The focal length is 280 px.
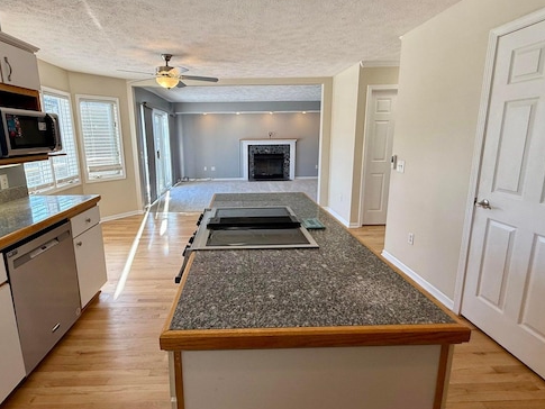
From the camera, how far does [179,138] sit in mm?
8193

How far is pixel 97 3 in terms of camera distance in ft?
6.00

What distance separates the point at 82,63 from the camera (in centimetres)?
328

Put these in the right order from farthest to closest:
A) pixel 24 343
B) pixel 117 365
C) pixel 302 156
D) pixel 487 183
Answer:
pixel 302 156 > pixel 487 183 > pixel 117 365 > pixel 24 343

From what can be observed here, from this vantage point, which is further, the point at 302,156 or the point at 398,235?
the point at 302,156

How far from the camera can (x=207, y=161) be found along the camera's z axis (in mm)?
8589

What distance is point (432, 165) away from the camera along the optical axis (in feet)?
8.18

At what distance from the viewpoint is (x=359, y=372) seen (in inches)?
34.3

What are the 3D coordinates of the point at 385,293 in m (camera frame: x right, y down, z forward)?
(0.36, 0.29, 0.98)

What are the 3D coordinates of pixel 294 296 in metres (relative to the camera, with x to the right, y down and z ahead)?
(0.07, 0.29, 0.93)

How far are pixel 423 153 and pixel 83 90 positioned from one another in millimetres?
4509

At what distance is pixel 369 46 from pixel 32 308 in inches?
149

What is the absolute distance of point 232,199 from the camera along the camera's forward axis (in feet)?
6.98

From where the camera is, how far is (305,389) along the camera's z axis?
871 mm

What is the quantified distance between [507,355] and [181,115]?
8.27 meters

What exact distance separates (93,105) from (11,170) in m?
2.48

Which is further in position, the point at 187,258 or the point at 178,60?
the point at 178,60

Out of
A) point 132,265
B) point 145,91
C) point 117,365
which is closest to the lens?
point 117,365

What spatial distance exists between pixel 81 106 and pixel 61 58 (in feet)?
2.92

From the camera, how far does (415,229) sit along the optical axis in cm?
275

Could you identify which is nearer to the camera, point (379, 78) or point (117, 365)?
point (117, 365)

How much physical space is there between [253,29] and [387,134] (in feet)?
8.51

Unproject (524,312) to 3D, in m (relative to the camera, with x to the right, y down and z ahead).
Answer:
(1.48, 0.64, 1.87)
